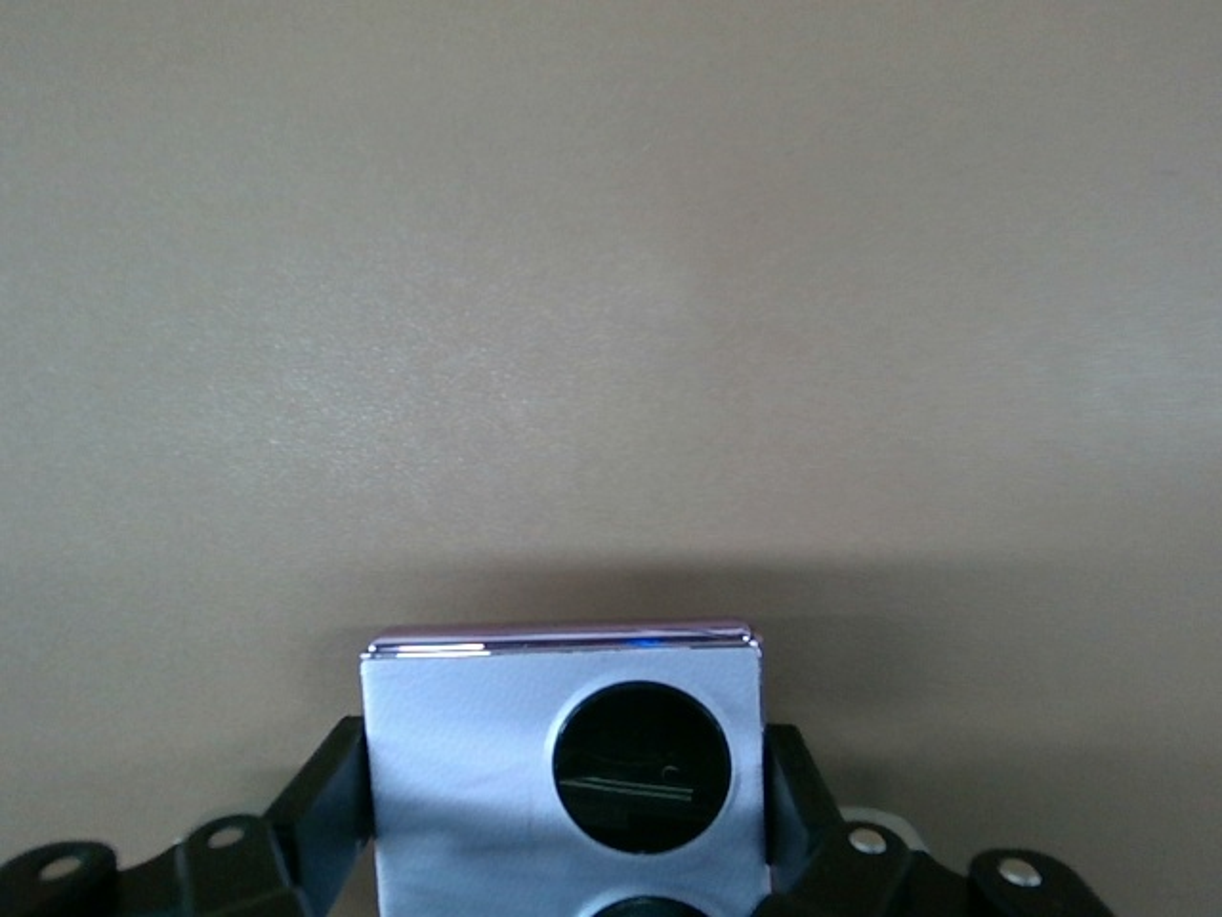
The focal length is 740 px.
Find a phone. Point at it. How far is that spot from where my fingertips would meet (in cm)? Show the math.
Where the fingertips would meet: at (570, 746), depth ≈ 16.4 cm
Phone: at (566, 768), depth ≈ 13.5 cm
Ahead = object depth - fingertip depth = 13.5 - 16.4 = -2.9 cm
Right of the fingertips ≈ 0.1 cm
Down from the fingertips ≈ -0.7 cm
Straight-line distance = √(ahead² + right² + down²) = √((-2.9)² + 0.1² + (-0.7)²) = 3.0 cm
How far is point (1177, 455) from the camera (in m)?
0.168
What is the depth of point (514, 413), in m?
0.162
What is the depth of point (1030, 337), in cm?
16.8
